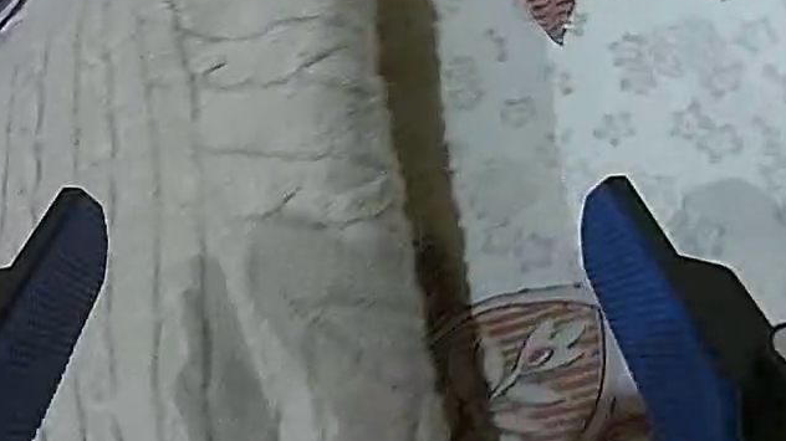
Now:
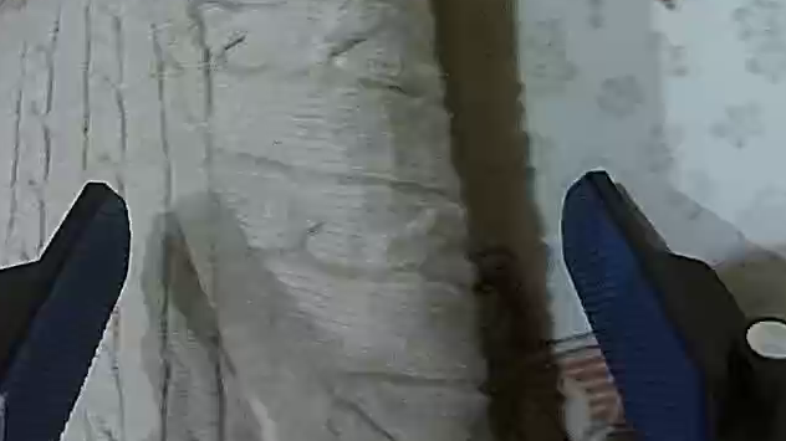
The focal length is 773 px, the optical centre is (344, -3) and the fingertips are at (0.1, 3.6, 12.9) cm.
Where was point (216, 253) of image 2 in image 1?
[197, 228]
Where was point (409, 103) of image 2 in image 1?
[363, 102]
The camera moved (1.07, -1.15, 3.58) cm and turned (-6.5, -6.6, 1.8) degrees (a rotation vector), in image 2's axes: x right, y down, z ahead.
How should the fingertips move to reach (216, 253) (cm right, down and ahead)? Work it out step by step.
Same point in image 1: (197, 228)
Lens distortion: small
With the camera's turn undone = (197, 228) rotated by (6.5, 6.6, -1.8) degrees = (296, 135)
Disparity in y = 135 - 253 = -118 px
Pixels from centre = 135 - (-3) = 138 px
Depth = (focal length × move down - pixels from centre × move ahead) / disparity = (773 × (-1.15) - 138 × 3.58) / (-118) = (-888.95 - 494.04) / (-118) = -1382.99 / (-118) = 11.7 cm
Right of the camera ≈ -2.0 cm
Down from the camera ≈ 4.1 cm
Offset = (right, down, depth) - fingertips = (-2.0, 4.1, 11.7) - (0.1, 3.6, 12.9) = (-2.1, 0.5, -1.2) cm
Between the fingers? maybe
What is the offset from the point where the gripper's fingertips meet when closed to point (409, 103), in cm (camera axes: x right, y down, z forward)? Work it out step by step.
Same point in image 1: (363, 102)
Lens distortion: small
With the camera's turn undone = (363, 102) rotated by (6.5, 6.6, -1.8) degrees = (454, 12)
Disparity in y = 12 - 103 = -91 px
Pixels from centre = 12 - (-3) = 15 px
Depth = (focal length × move down - pixels from centre × move ahead) / disparity = (773 × (-1.15) - 15 × 3.58) / (-91) = (-888.95 - 53.7) / (-91) = -942.65 / (-91) = 10.4 cm
Right of the camera = (x - centre x) × depth / focal length = (409 - 344) × 10.4 / 773 = 0.9 cm
Down from the camera = (y - centre y) × depth / focal length = (103 - (-3)) × 10.4 / 773 = 1.4 cm
Offset = (right, down, depth) - fingertips = (0.9, 1.4, 10.4) - (0.1, 3.6, 12.9) = (0.8, -2.2, -2.5) cm
Between the fingers? no
